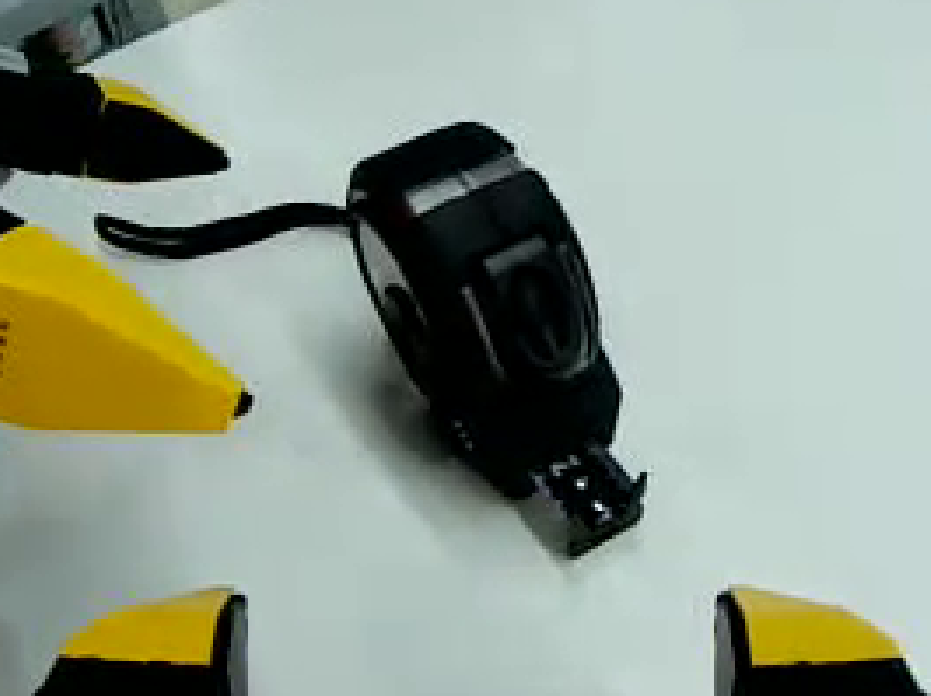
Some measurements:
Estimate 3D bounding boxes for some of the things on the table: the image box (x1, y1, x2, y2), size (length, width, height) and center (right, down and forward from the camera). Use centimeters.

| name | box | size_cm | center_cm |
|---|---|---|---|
| black tape measure | [94, 122, 648, 556] | [15.4, 6.2, 8.4] | [-2.0, -0.8, 21.0] |

